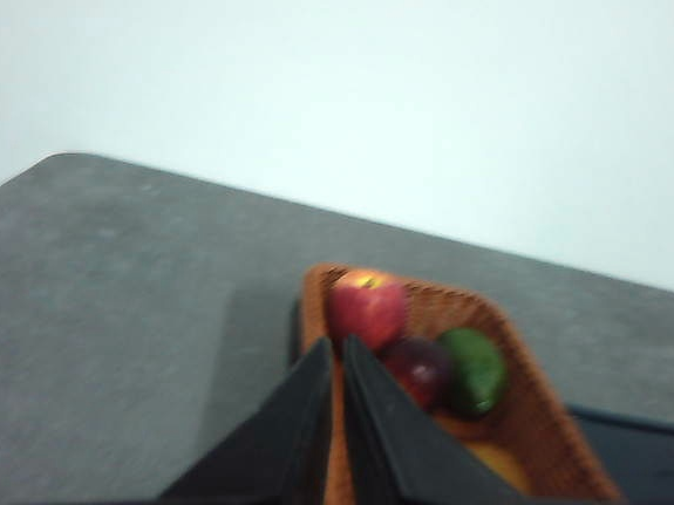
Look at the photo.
Moving the green fruit at (x=476, y=370) away from the photo's centre by pushing: which side is the pusher on, left or right?
Answer:
Left
Would at least one of these be false in the camera view: 'the green fruit at (x=476, y=370) is right of the gripper', 'the gripper is left of the green fruit at (x=476, y=370)'?
Answer:
No
Sideways bump of the dark purple fruit at (x=420, y=370) with the gripper: trailing edge is left or right, camera view?
Answer:
Left
